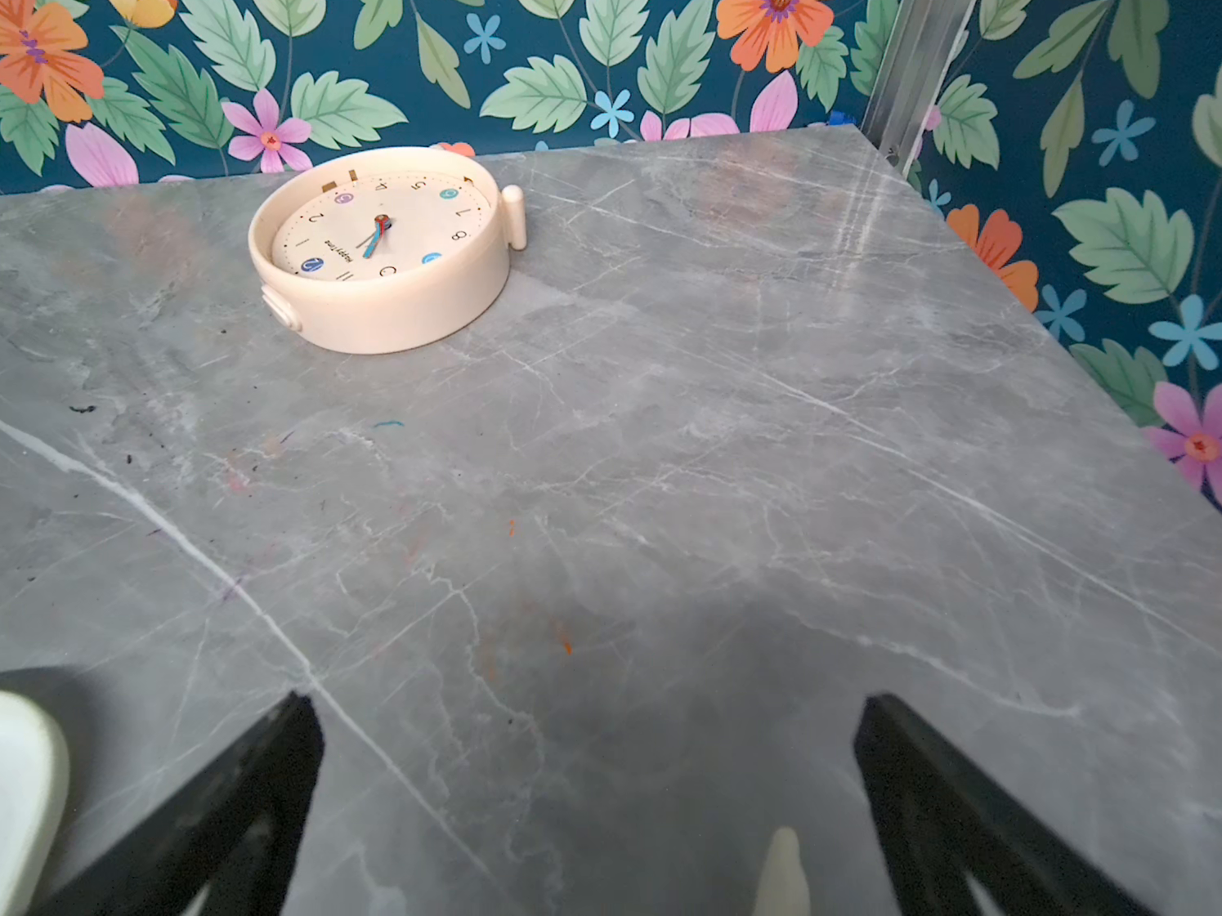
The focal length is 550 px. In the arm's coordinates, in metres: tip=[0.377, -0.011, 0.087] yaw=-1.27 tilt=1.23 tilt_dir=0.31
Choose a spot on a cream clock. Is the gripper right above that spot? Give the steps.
Cream clock: at (382, 239)
Spot straight below the gripper: (591, 814)
Offset right in the picture ≈ -0.099 m
Offset up in the picture ≈ 0.220 m
Picture right, in the arm's axes = (cos(yaw), sin(yaw)) = (cos(-1.27), sin(-1.27)) = (0.296, -0.955)
Picture up, in the arm's axes = (-sin(yaw), cos(yaw)) = (0.955, 0.296)
Move = offset right * picture right + offset up * picture up = -0.099 * (0.296, -0.955) + 0.220 * (0.955, 0.296) = (0.181, 0.160) m
Target = tip + move = (0.377, -0.011) + (0.181, 0.160) = (0.558, 0.149) m
Length of the move = sqrt(0.181^2 + 0.160^2) = 0.242 m
Lined up (within 0.02 m)? 0.242 >= 0.02, so no
